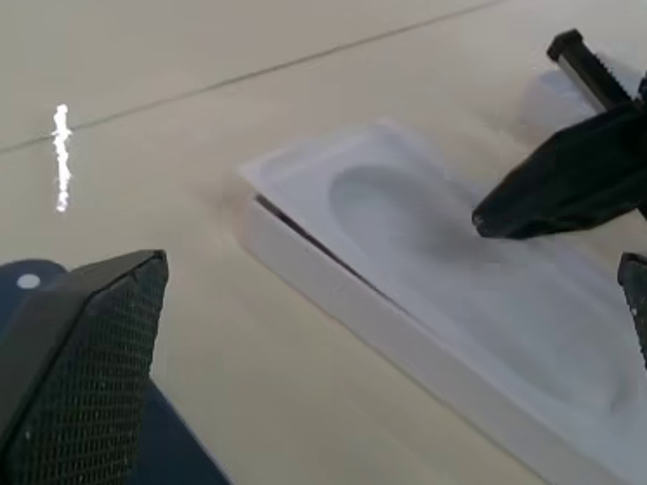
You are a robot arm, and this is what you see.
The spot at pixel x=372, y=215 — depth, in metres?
0.260 m
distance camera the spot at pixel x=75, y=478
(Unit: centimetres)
7.0 cm
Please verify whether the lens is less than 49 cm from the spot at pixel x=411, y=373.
Yes
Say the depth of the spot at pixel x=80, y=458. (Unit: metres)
0.071 m
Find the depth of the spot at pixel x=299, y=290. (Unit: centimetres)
22.9 cm
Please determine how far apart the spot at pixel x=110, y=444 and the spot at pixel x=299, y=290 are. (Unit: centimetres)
15.0 cm
